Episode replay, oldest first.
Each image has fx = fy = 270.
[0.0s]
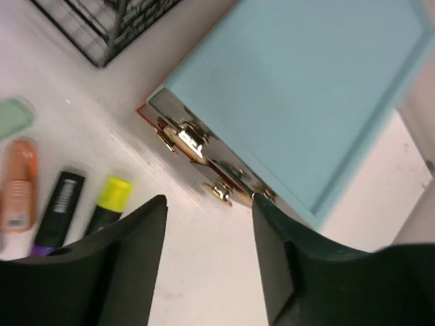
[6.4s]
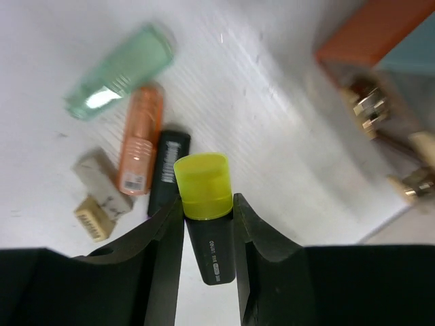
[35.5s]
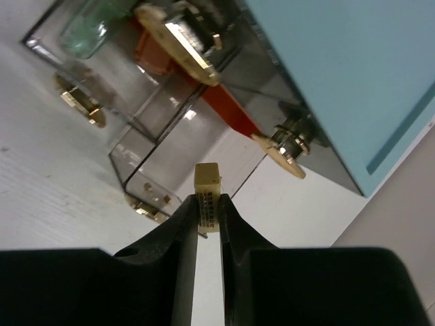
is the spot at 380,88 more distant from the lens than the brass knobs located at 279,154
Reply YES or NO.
NO.
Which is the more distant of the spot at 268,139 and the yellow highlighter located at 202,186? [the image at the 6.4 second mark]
The spot at 268,139 is farther.
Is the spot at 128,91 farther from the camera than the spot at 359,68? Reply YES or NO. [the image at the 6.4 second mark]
YES.
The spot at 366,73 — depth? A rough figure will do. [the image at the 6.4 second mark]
The spot at 366,73 sits about 14 centimeters away.
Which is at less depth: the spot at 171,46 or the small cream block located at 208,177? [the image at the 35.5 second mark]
It's the spot at 171,46.
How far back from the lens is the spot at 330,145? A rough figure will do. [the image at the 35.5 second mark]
Close to 12 centimeters.
